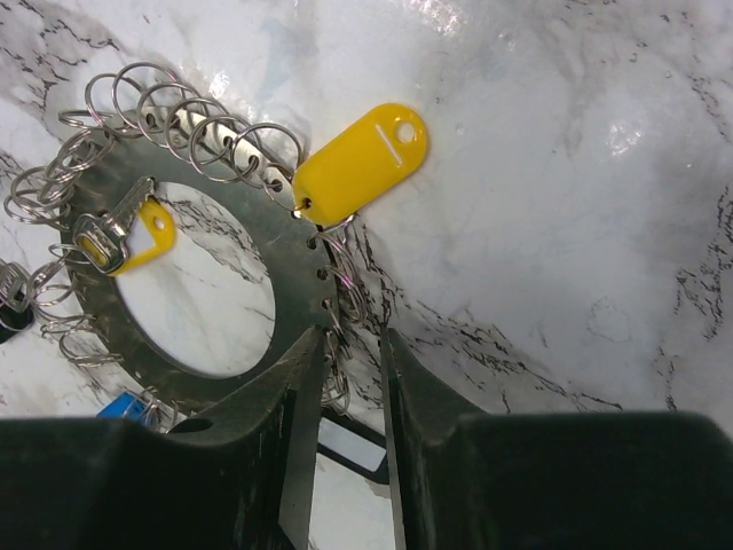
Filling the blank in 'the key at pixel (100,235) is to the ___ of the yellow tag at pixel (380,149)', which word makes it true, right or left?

left

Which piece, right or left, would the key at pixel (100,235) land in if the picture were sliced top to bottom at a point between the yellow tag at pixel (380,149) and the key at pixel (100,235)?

left

